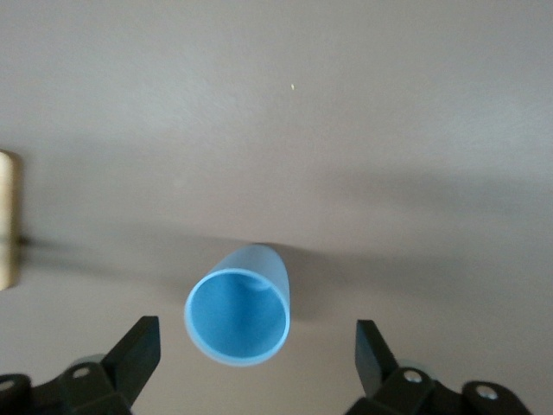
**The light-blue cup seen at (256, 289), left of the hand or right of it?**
left

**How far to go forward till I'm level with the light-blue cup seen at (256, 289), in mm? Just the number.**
191

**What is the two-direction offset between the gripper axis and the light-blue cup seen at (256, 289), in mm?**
15 to the left; 38 down

